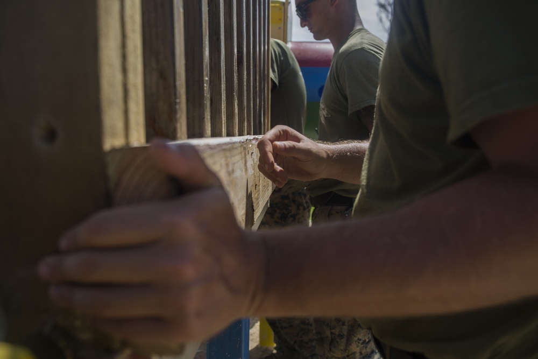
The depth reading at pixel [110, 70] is 81.8 centimeters.
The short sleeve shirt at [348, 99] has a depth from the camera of 203.9 centimeters.
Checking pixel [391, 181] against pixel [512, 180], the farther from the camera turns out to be pixel [391, 181].
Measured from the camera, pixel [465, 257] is 82.4 centimeters away.
